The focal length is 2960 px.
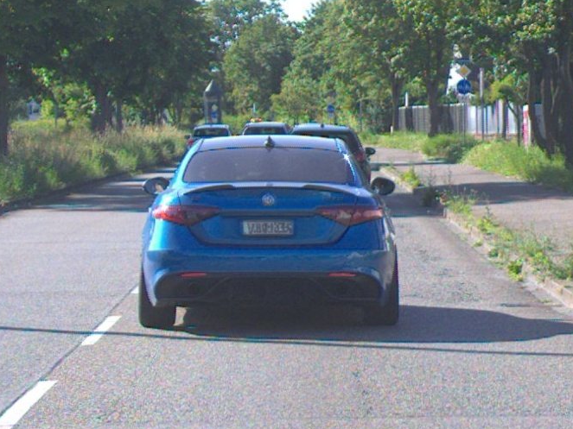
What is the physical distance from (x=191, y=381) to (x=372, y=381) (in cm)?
106

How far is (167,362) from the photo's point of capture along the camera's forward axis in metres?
18.6

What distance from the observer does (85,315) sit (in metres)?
23.3

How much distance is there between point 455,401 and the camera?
15.6 metres

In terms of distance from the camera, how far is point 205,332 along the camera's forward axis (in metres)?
21.2

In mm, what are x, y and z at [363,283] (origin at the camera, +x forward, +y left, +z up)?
(19985, -517, -465)

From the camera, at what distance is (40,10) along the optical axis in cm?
6013

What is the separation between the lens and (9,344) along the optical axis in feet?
66.7

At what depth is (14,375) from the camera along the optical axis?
703 inches

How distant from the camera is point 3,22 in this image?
59.0 meters

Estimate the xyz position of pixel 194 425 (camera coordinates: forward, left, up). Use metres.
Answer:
(14.65, 0.46, -1.04)

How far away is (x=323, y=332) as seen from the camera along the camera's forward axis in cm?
2101

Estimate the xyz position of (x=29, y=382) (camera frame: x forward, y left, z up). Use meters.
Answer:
(17.24, 1.49, -0.97)
